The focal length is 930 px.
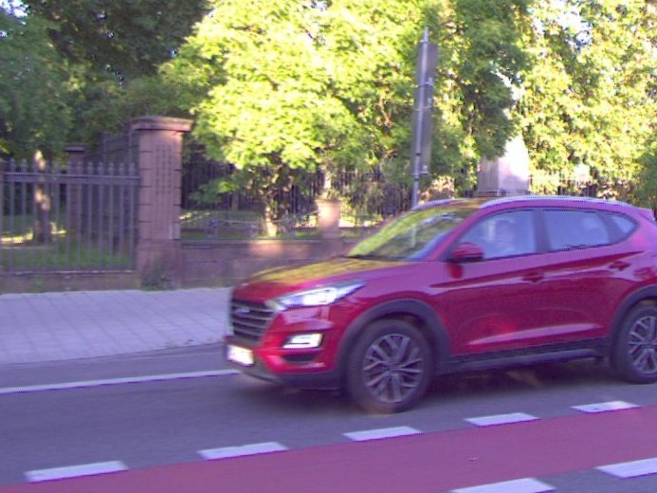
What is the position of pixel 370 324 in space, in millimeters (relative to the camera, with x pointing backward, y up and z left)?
(-7126, -568, -328)

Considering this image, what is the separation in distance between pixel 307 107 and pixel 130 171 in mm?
4090

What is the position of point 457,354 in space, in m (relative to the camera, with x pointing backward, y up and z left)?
(-7.61, -0.85, -1.07)

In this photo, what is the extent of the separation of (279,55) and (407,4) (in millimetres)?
2613

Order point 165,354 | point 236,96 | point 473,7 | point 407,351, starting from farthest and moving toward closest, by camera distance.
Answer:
point 473,7
point 236,96
point 165,354
point 407,351

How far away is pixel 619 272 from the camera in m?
8.18

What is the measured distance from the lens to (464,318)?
7.46m

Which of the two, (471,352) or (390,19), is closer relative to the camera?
(471,352)

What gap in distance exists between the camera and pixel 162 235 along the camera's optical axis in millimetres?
15750

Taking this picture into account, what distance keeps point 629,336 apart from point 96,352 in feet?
18.8

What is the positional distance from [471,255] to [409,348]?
0.86 meters

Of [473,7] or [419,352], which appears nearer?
[419,352]

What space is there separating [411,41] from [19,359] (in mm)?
8944

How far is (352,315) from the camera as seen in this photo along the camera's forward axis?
279 inches

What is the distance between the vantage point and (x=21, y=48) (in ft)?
55.7

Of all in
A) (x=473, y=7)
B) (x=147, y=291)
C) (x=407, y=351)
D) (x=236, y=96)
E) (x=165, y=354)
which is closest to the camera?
(x=407, y=351)

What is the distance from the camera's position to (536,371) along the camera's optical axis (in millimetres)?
8693

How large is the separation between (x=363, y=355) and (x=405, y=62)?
1017 cm

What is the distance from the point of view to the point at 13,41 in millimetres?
17307

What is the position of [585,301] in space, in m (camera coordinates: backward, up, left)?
(-8.02, -0.46, -2.25)

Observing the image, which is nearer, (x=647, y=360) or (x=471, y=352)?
(x=471, y=352)

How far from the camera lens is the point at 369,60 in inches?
613

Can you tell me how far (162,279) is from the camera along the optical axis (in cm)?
1568
